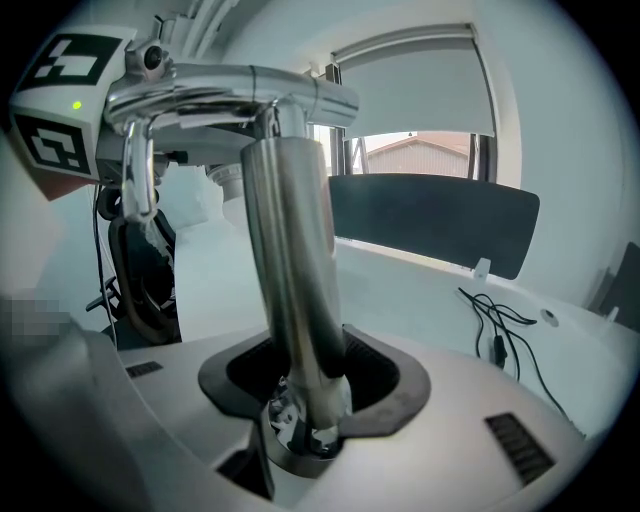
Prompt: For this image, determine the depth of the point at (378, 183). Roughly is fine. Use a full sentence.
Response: The camera is separated from the point at (378, 183) by 440 mm.

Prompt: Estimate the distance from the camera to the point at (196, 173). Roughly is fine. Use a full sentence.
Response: Along the camera's viewing axis, the point at (196, 173) is 1275 mm out.

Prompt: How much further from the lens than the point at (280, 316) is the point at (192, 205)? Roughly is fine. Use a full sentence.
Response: From the viewpoint, the point at (192, 205) is farther than the point at (280, 316) by approximately 1293 mm.

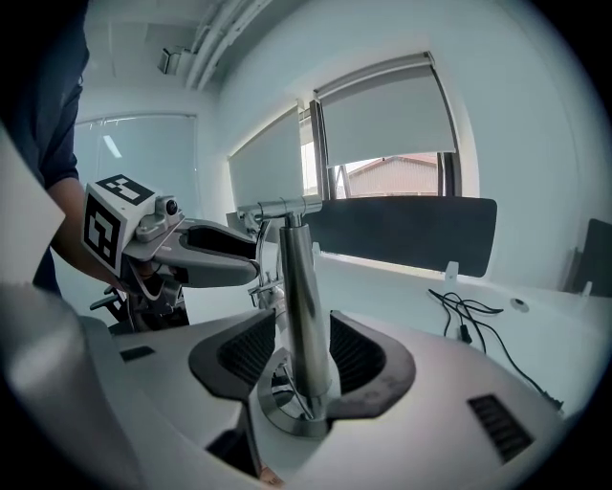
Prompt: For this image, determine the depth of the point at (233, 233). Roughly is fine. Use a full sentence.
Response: The camera is separated from the point at (233, 233) by 167 mm.

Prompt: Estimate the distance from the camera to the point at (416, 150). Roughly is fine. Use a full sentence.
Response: Along the camera's viewing axis, the point at (416, 150) is 524 mm out.

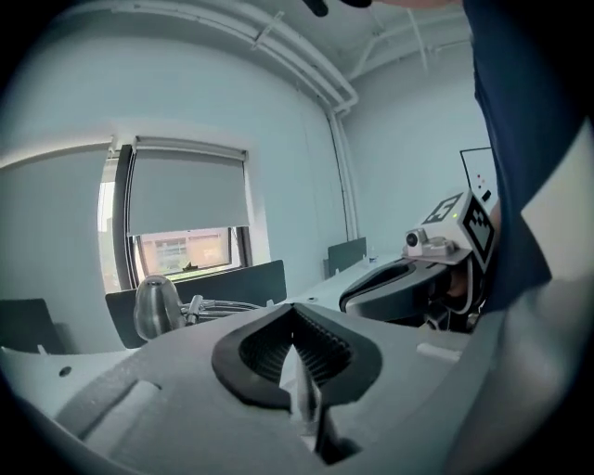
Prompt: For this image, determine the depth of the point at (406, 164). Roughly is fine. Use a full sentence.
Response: The camera is separated from the point at (406, 164) by 1261 mm.

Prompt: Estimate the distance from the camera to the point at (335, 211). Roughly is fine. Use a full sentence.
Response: Along the camera's viewing axis, the point at (335, 211) is 1420 mm out.

